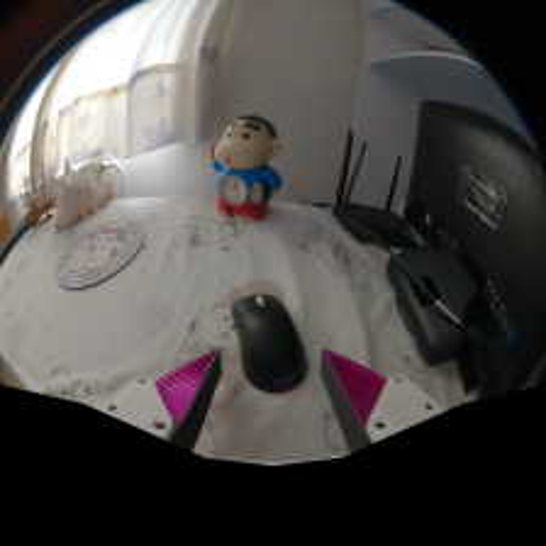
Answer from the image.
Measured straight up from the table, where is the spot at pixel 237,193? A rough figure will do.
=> Its height is 6 cm.
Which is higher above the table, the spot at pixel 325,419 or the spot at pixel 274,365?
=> The spot at pixel 274,365 is higher.
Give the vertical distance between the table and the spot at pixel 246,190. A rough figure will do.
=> Its height is 7 cm.
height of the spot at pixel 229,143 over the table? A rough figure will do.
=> It's 16 cm up.
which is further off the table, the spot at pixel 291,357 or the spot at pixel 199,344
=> The spot at pixel 291,357 is higher.
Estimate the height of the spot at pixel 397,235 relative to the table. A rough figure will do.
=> Its height is 3 cm.
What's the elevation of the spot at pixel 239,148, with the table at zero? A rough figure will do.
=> It's 15 cm up.
